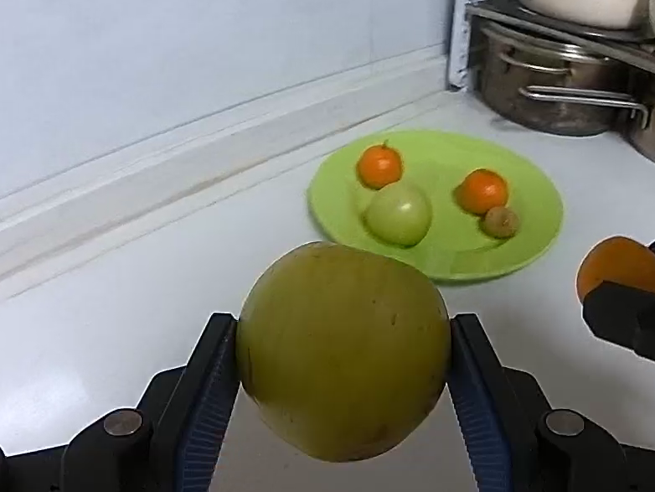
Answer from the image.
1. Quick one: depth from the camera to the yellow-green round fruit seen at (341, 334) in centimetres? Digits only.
9.5
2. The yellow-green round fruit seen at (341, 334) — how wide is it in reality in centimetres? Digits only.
4.5
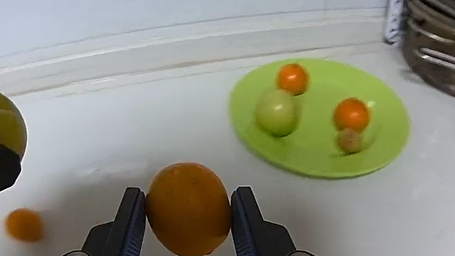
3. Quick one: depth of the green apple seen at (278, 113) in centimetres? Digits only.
34.4
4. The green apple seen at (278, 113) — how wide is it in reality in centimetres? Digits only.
4.8
